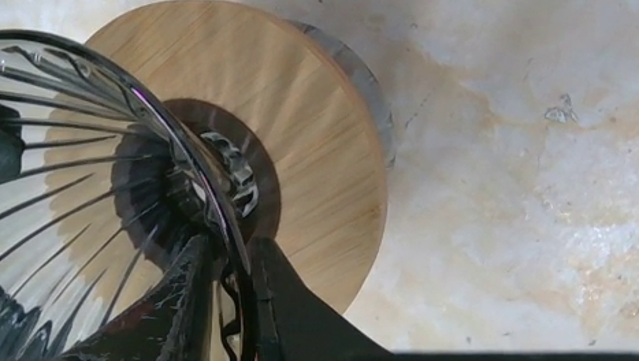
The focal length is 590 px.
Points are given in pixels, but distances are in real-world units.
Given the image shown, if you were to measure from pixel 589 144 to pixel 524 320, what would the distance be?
0.083 metres

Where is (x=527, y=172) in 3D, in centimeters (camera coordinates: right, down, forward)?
(8.6, -0.3, 26.0)

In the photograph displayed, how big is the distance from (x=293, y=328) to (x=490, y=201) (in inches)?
7.72

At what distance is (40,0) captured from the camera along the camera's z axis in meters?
0.308

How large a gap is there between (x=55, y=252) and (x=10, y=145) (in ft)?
0.147

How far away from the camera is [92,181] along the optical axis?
18.1 cm

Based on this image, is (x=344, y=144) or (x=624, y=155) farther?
(x=624, y=155)

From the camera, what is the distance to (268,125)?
0.560ft

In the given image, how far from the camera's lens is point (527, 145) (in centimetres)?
25.7

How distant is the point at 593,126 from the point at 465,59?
0.184 feet

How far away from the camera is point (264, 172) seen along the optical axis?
0.175 meters

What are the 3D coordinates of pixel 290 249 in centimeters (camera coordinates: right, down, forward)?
(-0.9, 2.1, 17.9)

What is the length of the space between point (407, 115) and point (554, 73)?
0.061m

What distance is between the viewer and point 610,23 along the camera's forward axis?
0.774 ft

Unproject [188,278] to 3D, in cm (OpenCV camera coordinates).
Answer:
(-2.4, 1.8, 10.8)

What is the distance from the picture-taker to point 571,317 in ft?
0.887

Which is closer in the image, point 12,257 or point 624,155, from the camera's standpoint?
point 12,257

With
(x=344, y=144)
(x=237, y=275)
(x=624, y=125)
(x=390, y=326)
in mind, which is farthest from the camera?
(x=390, y=326)

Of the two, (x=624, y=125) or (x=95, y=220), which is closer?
(x=95, y=220)

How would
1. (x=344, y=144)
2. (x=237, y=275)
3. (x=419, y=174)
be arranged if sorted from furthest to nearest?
1. (x=419, y=174)
2. (x=344, y=144)
3. (x=237, y=275)

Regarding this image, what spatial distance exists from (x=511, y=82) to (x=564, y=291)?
0.094m

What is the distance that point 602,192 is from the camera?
0.253m

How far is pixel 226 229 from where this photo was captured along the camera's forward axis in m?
0.128
